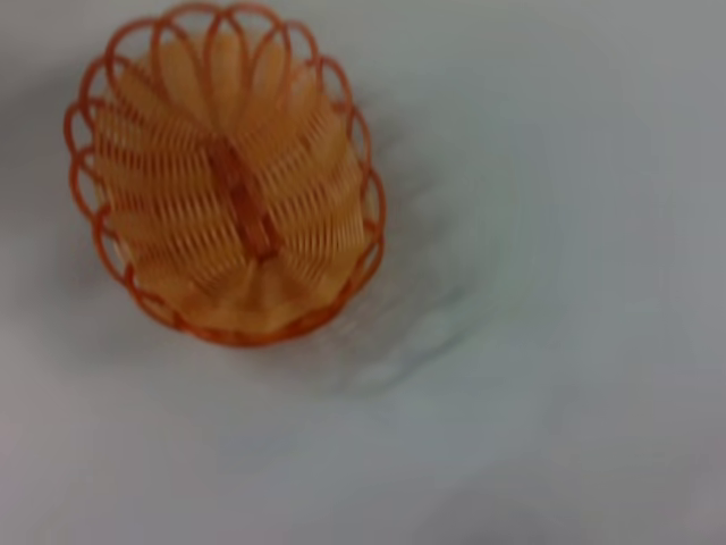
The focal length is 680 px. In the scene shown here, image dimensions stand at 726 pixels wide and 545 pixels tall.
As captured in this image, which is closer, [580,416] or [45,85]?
[580,416]

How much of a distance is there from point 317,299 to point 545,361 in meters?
0.099

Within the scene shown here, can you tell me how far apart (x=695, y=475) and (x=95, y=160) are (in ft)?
0.919

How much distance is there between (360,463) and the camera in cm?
27.4

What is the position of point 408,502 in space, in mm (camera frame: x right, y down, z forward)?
(15, 88, 268)

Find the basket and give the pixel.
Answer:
[224, 179]

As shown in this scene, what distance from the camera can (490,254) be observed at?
0.312 m

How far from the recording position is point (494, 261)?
0.311 meters

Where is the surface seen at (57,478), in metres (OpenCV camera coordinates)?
(-0.125, 0.082, 0.277)

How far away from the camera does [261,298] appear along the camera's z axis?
297 millimetres

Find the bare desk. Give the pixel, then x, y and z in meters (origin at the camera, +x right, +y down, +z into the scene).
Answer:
(546, 341), at (0.075, 0.028, 0.293)

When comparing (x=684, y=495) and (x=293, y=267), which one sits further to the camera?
(x=293, y=267)

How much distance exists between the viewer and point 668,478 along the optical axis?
10.53 inches

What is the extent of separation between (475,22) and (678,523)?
0.865 ft

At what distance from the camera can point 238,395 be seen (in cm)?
28.9

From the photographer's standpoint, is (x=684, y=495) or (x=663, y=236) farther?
(x=663, y=236)

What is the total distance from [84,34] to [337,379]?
0.805ft

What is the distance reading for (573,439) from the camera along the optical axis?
10.83 inches

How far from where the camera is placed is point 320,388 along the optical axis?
0.946 feet
